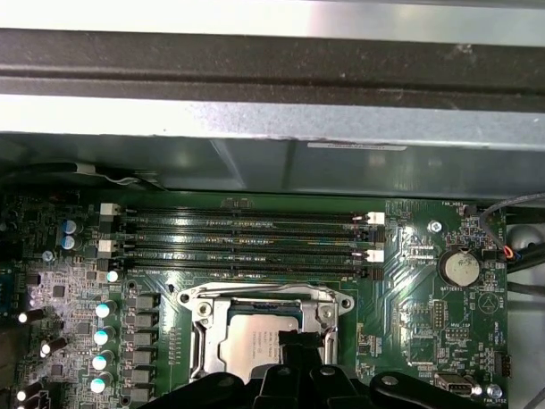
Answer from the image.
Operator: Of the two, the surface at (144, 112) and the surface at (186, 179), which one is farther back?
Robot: surface at (186, 179)
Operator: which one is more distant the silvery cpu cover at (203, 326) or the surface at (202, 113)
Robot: silvery cpu cover at (203, 326)
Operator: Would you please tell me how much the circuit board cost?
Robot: I'm afraid the photo can't show what the circuit board cost.
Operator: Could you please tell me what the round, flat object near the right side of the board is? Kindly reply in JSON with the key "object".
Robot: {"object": "coin cell battery"}
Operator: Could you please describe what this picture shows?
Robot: A green computer motherboard with a processor socket, memory slots and many small components sits inside a metal case, with a black gripper reaching in from the bottom edge.
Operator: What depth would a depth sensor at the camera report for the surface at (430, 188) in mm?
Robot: 179
